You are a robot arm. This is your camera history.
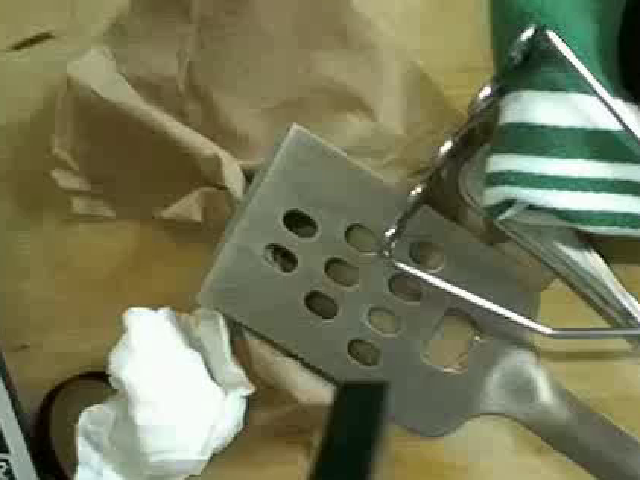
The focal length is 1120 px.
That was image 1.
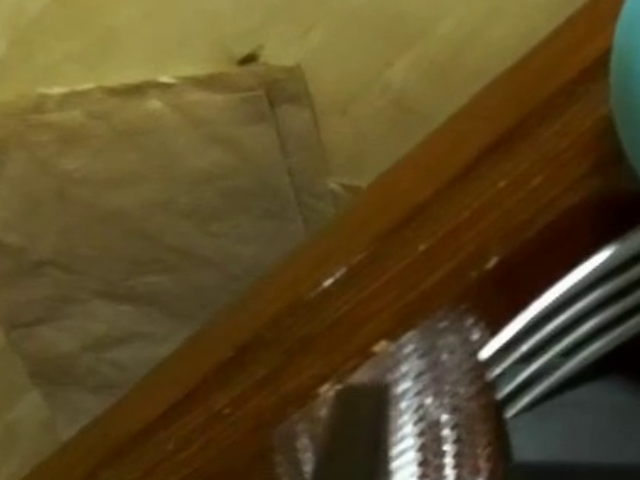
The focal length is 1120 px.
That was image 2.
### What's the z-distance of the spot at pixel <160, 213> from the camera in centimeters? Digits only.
42.2

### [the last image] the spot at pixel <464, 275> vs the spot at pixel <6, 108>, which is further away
spot at pixel <6, 108>

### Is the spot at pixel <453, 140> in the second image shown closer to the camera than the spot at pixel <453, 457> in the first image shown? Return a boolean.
True

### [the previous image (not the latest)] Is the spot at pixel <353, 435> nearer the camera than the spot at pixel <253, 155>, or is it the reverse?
spot at pixel <353, 435>

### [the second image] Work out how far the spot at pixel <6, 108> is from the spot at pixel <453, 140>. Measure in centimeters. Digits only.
21.1

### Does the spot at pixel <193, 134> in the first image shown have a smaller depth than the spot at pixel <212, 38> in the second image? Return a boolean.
False

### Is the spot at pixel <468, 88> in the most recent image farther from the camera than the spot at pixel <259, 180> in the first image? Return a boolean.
False

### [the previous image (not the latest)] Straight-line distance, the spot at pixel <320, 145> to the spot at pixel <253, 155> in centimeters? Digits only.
3.2

